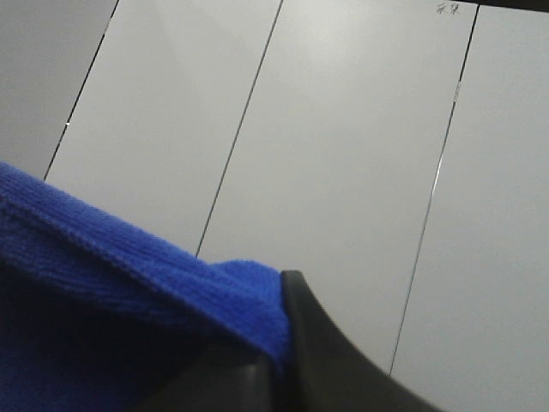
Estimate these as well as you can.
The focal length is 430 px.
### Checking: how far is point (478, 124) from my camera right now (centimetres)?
About 78.6 centimetres.

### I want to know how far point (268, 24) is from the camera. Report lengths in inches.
That's 36.0 inches.

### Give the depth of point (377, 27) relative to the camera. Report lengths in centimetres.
Close to 87.4 centimetres.

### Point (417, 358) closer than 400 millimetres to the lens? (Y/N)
N

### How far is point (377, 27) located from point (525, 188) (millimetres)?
Straight line: 416 millimetres.

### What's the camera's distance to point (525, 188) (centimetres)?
About 74.2 centimetres from the camera.

